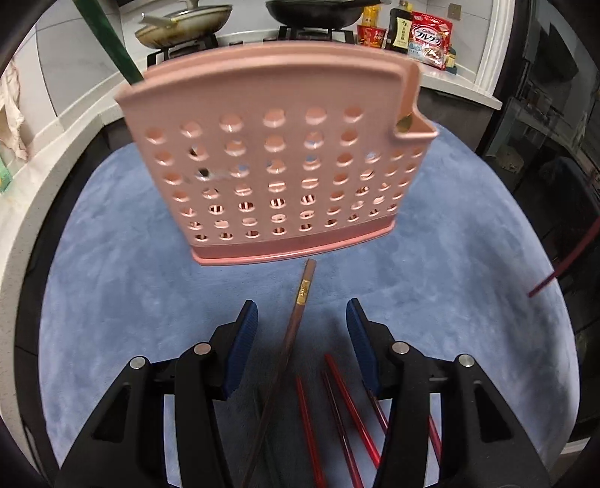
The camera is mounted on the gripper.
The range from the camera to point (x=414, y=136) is 11.4 centimeters.
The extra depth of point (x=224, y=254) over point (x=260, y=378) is 4.2 centimeters.
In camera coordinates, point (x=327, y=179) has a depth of 12.9 centimeters.
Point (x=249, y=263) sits 18.0 centimeters from the camera.
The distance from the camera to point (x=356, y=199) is 15.2 centimeters.
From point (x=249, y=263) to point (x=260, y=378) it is 8.9 centimeters.
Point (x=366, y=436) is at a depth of 10.8 centimeters.
